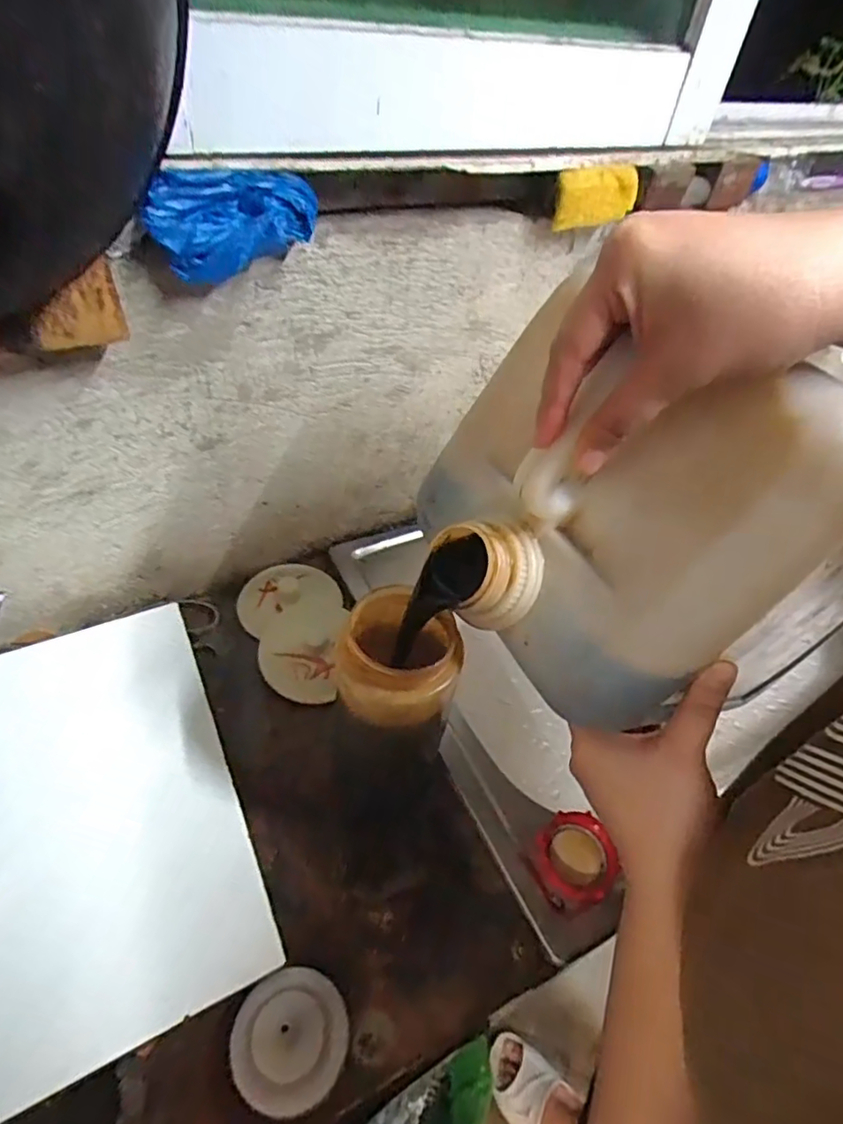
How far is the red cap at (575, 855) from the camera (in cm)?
42.0
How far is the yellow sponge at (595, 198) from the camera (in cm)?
45.7
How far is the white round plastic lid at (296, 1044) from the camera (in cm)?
32.8
